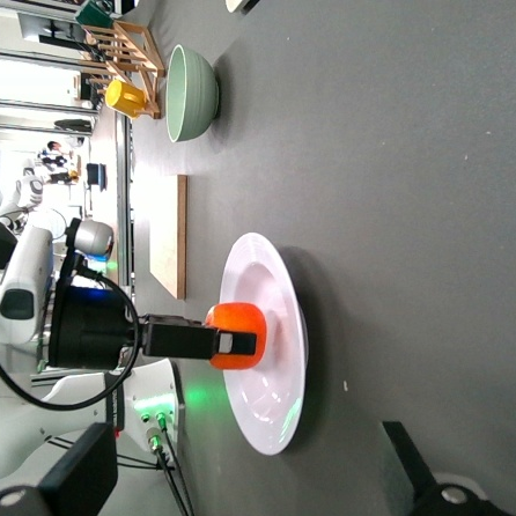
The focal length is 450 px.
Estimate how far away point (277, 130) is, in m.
0.47
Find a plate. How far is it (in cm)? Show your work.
Position in the image: (266, 392)
Edge pixels: (259, 235), (270, 454)
Apparent size = sqrt((270 - 259)^2 + (454 - 235)^2) = 219 px
Physical size: about 20.6 cm
Distance = focal length * physical size / apparent size = 450 * 20.6 / 219 = 42.3 cm
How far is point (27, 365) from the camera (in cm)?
36.9
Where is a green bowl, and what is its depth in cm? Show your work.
Position in the image: (191, 98)
Edge pixels: (192, 50), (192, 138)
Apparent size = 138 - 50 = 88 px
Physical size: about 11.5 cm
Distance = focal length * physical size / apparent size = 450 * 11.5 / 88 = 58.8 cm
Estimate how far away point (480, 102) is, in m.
0.24
